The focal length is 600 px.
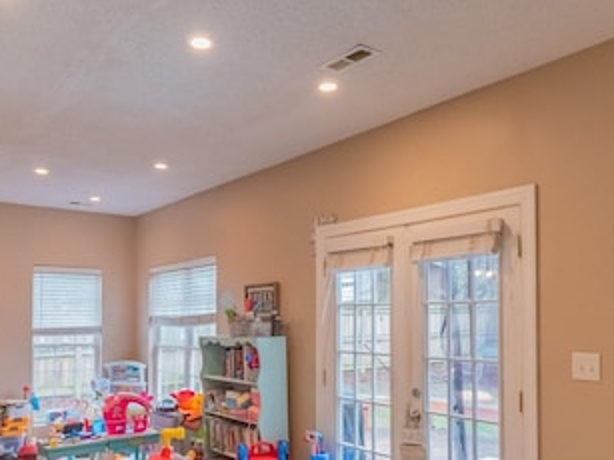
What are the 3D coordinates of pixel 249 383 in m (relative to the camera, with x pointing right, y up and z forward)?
(-0.47, -1.24, 4.71)

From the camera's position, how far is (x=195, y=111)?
385 centimetres

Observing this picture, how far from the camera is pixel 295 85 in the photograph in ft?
11.4

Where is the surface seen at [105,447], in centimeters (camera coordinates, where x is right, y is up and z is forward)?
(-147, -157, 414)

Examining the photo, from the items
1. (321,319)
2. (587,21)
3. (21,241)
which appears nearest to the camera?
(587,21)

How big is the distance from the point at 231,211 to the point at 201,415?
191 cm

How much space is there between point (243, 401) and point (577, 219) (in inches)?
113

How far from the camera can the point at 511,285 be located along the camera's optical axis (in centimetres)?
329

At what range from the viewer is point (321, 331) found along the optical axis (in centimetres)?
447

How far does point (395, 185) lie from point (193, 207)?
291cm

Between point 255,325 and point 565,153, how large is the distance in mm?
2729

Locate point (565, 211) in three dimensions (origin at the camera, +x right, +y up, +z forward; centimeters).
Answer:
(127, 8, 310)

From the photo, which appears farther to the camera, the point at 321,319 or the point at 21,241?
the point at 21,241

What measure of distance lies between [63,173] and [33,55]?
253cm

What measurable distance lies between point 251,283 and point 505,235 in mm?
2551

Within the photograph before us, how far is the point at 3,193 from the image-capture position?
6.21 m

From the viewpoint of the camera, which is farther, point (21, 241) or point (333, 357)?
point (21, 241)

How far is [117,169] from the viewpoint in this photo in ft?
17.2

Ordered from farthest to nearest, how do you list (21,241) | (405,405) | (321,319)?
(21,241) → (321,319) → (405,405)

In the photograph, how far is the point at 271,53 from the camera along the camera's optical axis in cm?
306

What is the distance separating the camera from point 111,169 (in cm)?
523

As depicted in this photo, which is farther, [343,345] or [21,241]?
[21,241]

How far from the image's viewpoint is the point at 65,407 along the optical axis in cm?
668
